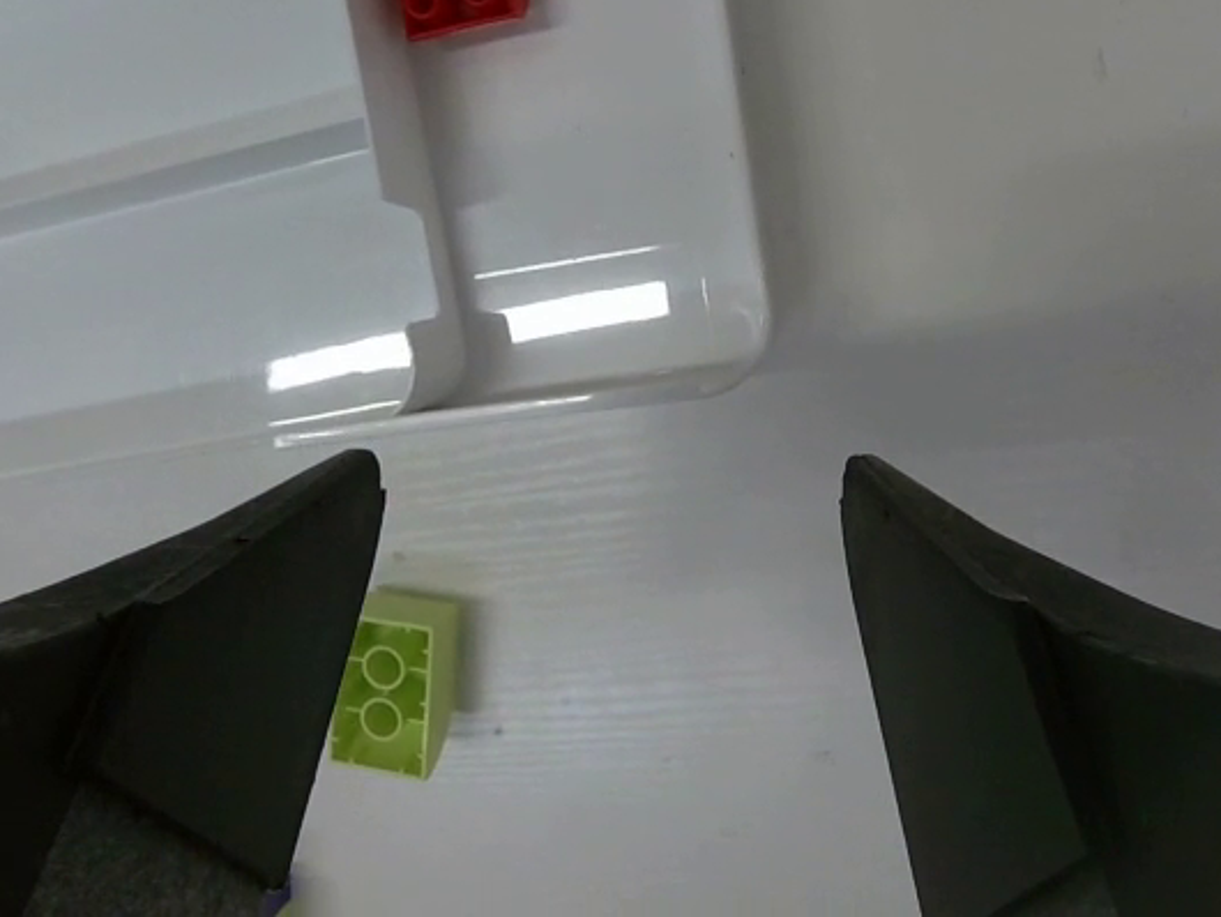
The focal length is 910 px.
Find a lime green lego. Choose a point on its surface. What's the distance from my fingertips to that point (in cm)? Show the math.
Where the fingertips would meet: pixel (606, 473), depth ~ 14.9 cm
Lime green lego: pixel (399, 685), depth ~ 26.3 cm
Forward = object depth - fingertip depth = 26.3 - 14.9 = 11.4 cm
Right of the fingertips ~ -6.5 cm
Down from the fingertips ~ 7.7 cm
Straight-line distance = sqrt(forward**2 + right**2 + down**2) = sqrt(11.4**2 + (-6.5)**2 + 7.7**2) = 15.2 cm
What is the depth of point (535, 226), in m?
0.262
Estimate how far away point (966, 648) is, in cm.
9.1
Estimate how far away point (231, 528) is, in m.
0.106
